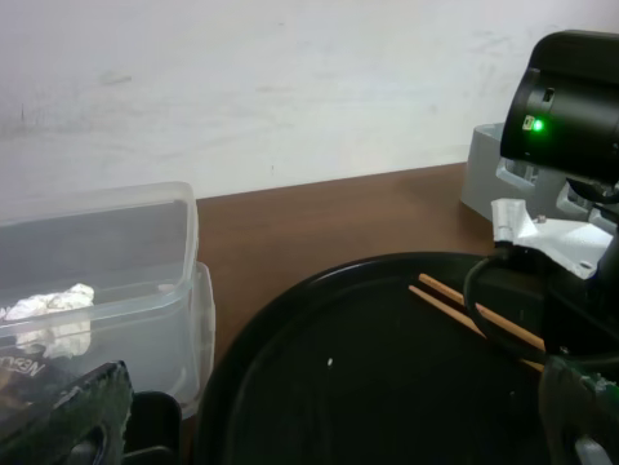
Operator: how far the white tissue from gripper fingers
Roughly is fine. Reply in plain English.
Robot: The white tissue sits 8 inches from the gripper's fingertips.
